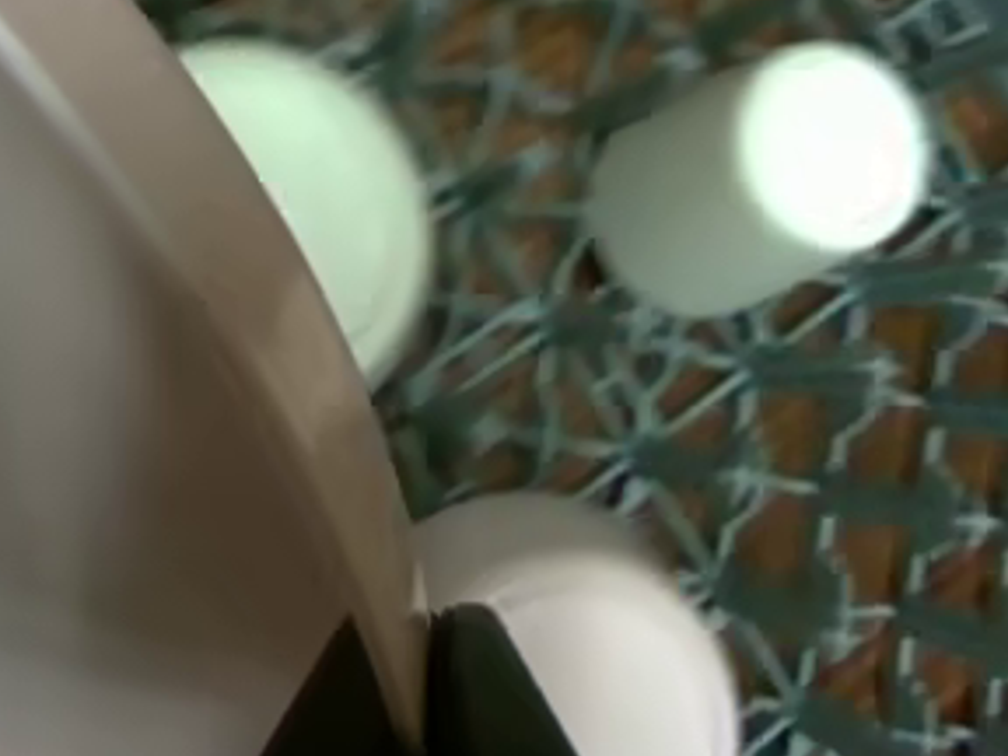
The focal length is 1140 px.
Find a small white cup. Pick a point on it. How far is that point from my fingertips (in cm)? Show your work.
Where the fingertips would meet: pixel (414, 664), depth ≈ 9.5 cm
Small white cup: pixel (754, 166), depth ≈ 29.4 cm
Ahead = object depth - fingertip depth = 29.4 - 9.5 = 19.9 cm
Right of the fingertips ≈ 8.7 cm
Down from the fingertips ≈ -5.6 cm
Straight-line distance = √(ahead² + right² + down²) = √(19.9² + 8.7² + (-5.6)²) = 22.4 cm
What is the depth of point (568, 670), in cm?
29.0
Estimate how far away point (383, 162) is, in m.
0.296
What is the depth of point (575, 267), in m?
0.384
